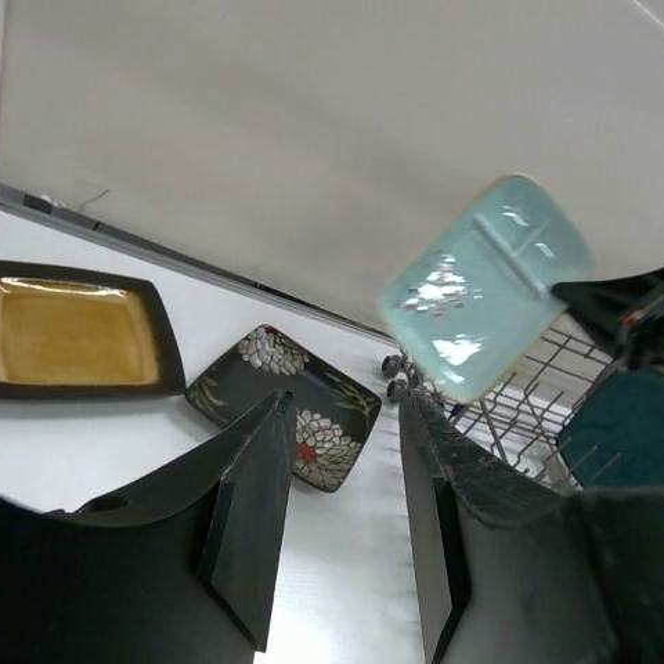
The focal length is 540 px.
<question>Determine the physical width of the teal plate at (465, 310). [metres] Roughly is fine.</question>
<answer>0.13</answer>
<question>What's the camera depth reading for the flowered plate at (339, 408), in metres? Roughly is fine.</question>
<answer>0.66</answer>
